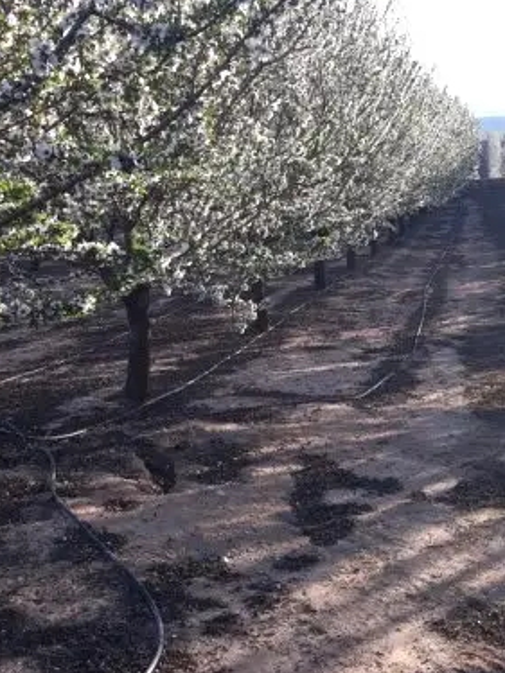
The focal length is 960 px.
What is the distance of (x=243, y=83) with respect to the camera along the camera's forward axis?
1308cm

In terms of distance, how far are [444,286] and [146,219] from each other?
19.5m

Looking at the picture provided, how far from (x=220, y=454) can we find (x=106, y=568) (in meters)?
3.90

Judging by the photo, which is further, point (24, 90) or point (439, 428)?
point (439, 428)

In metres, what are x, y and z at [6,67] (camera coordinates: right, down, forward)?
(-1.92, -2.10, 7.42)

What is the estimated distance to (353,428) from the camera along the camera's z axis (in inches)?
606

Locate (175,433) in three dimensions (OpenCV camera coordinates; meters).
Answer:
(-1.18, 1.47, 14.89)

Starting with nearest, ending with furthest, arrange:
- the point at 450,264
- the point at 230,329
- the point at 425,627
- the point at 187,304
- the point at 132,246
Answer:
the point at 425,627, the point at 132,246, the point at 230,329, the point at 187,304, the point at 450,264

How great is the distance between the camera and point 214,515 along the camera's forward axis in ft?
38.3

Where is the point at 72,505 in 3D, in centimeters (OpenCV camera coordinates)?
(-218, 204, 1189)

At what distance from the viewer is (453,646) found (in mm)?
8721

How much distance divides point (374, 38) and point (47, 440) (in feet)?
61.0

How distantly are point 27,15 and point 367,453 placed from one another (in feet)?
28.5

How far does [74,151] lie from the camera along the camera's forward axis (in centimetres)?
819

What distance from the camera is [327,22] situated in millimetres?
18830

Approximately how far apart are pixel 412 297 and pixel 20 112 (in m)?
23.2

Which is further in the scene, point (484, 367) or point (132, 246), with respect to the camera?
point (484, 367)

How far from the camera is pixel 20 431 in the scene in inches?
585

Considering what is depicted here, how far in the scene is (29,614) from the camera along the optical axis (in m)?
9.28

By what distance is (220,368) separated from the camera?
63.5 ft

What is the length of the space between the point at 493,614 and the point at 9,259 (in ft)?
24.9

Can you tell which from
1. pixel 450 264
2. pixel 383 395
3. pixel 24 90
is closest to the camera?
pixel 24 90

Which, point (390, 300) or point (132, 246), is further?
point (390, 300)
